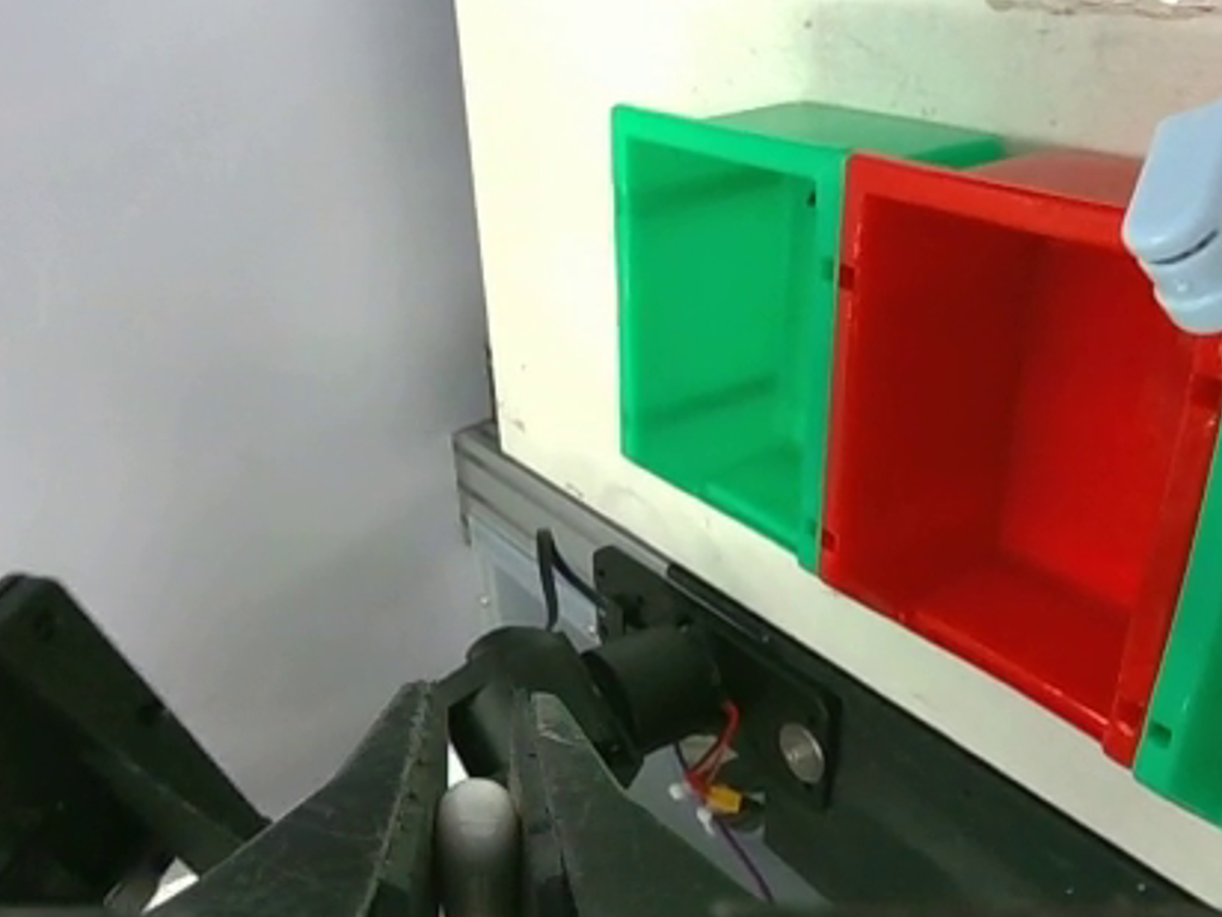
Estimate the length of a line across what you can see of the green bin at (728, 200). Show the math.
Actual size ≈ 15.6 cm
Edge pixels: (655, 474), (819, 105)
Size in the image = √((819 − 655)² + (474 − 105)²) = 404 px
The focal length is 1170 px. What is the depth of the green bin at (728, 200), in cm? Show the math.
Depth = focal length × actual size ÷ size in the image = 1170 × 15.6 ÷ 404 = 45.2 cm
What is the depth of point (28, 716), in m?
0.28
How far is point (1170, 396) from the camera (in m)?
0.35
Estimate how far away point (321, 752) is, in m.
0.89
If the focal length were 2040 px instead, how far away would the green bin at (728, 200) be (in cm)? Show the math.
Depth = focal length × actual size ÷ size in the image = 2040 × 15.6 ÷ 404 = 78.8 cm
